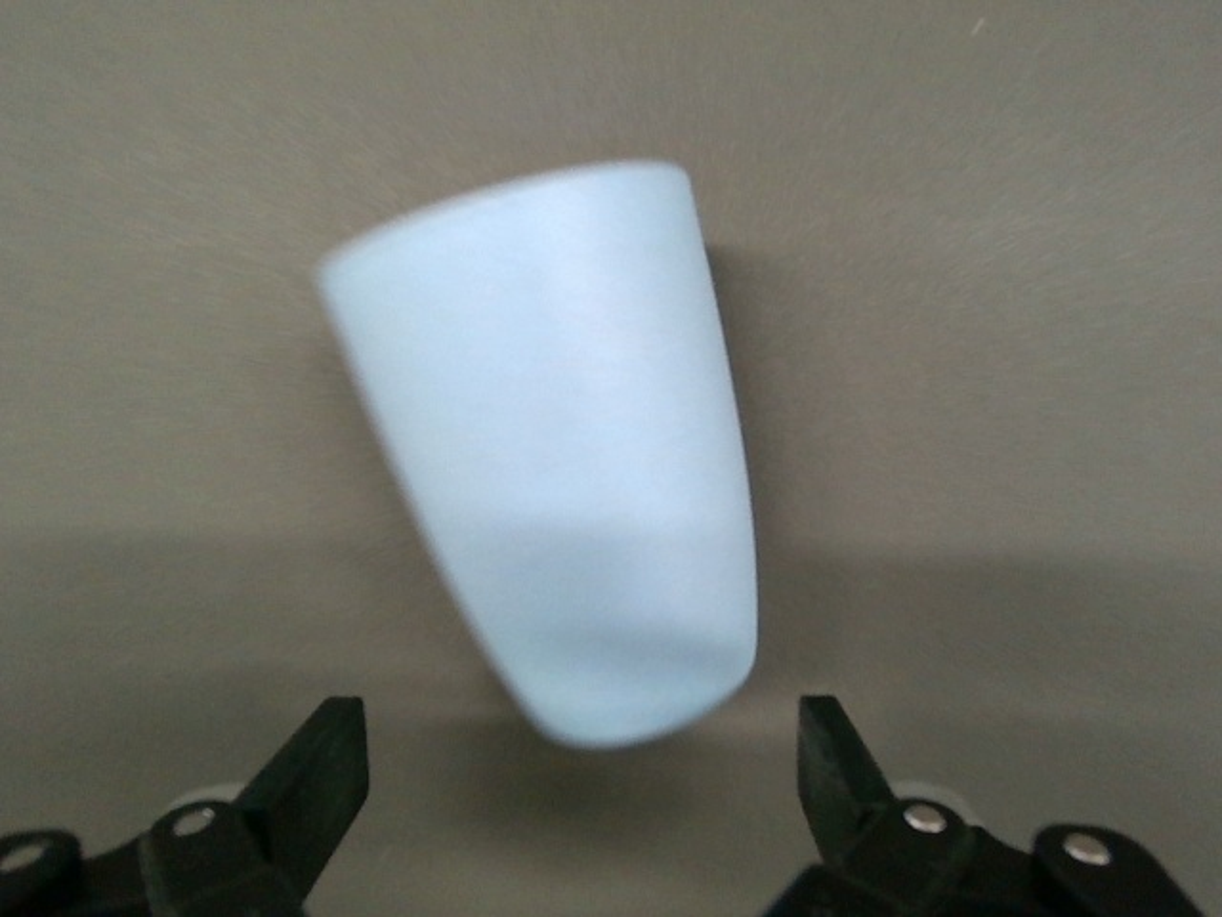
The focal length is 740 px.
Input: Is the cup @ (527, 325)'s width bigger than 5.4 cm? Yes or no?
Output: yes
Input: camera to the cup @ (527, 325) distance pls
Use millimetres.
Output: 131 mm
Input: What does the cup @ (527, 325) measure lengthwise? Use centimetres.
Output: 11.7 cm
